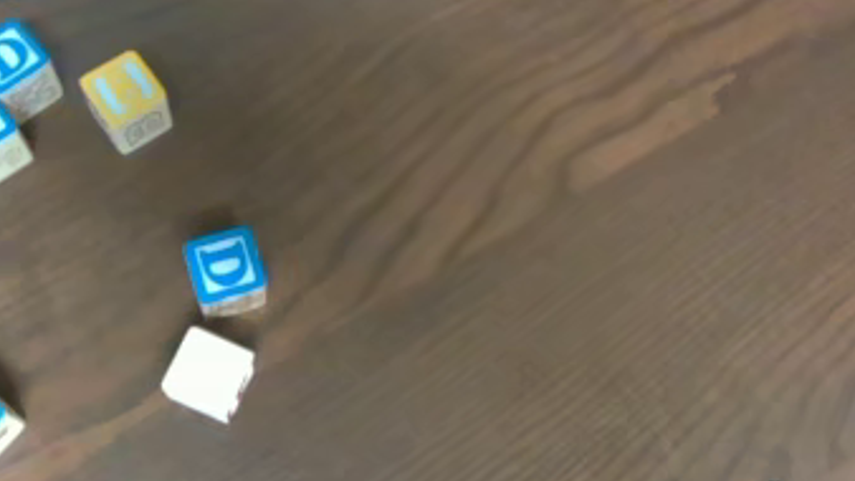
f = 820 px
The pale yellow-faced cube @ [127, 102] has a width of thirty-four millimetres.
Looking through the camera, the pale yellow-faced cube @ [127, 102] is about three hundred ninety millimetres away.
